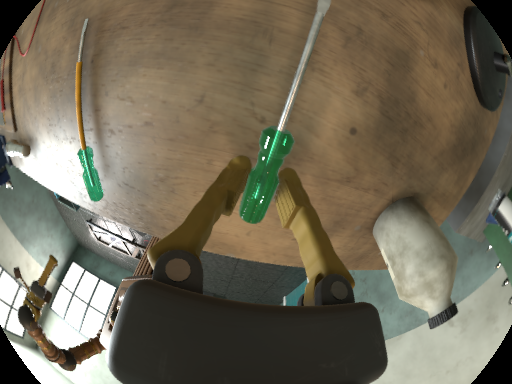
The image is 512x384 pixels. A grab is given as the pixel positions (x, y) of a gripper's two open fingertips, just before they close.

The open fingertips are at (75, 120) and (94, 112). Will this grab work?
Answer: Yes

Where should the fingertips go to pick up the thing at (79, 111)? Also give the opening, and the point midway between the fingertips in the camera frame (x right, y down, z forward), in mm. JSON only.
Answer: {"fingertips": [[73, 108], [100, 146]], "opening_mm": 72, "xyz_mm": [-206, -79, 127]}

